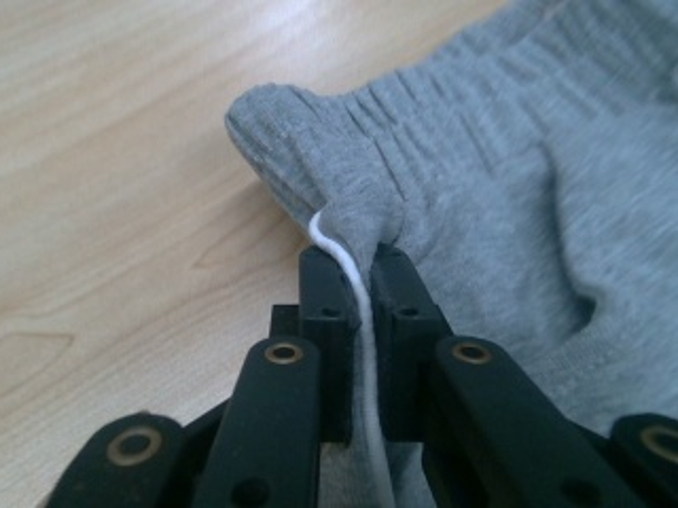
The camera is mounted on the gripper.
What depth would a depth sensor at the camera report for the grey shorts @ (x=532, y=202) (mm)? Leave out the unit. -> 137
Find the distance between pixel (x=278, y=45) and the grey shorts @ (x=532, y=202). I need it in mm. Leave out the unit. -> 108
Depth difference? pixel (x=460, y=89) vs. pixel (x=270, y=295). I need it in mm. Leave out the unit. -> 35
Is the distance from the camera to pixel (x=117, y=280) smaller than the distance from the camera to pixel (x=278, y=45)? -> Yes
Quick one: depth of pixel (x=47, y=405) (mm)? Leave out the unit. -> 111
Checking: how far is pixel (x=545, y=75) from my camera right now (mm)? Leave out the unit. -> 169
camera to pixel (x=225, y=149) distance pls
I need it in mm. Leave out the unit. -> 150
